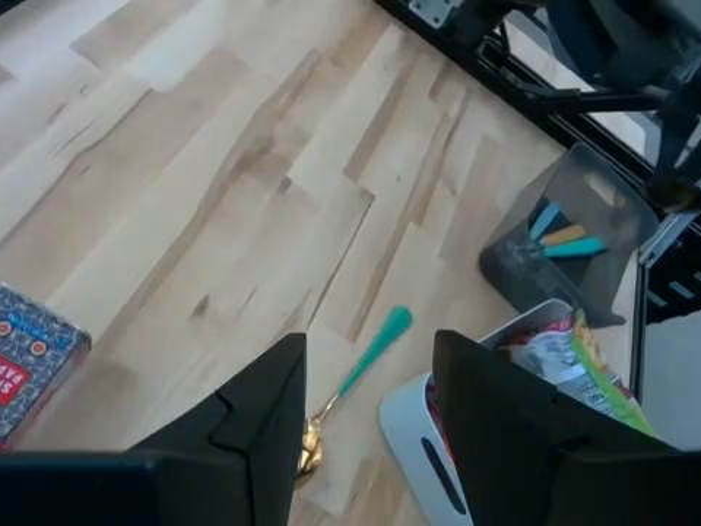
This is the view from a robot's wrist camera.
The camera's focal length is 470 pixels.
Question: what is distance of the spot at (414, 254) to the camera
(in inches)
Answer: Roughly 19.0 in.

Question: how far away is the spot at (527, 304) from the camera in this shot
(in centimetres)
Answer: Looks like 50.0 cm.

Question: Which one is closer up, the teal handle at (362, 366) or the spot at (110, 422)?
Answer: The spot at (110, 422), by the look of it.

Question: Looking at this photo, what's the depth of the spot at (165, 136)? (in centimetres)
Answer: Roughly 41.1 cm.

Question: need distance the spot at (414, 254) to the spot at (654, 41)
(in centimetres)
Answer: They're about 85.7 cm apart.

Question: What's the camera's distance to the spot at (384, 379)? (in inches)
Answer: Its depth is about 16.2 in.

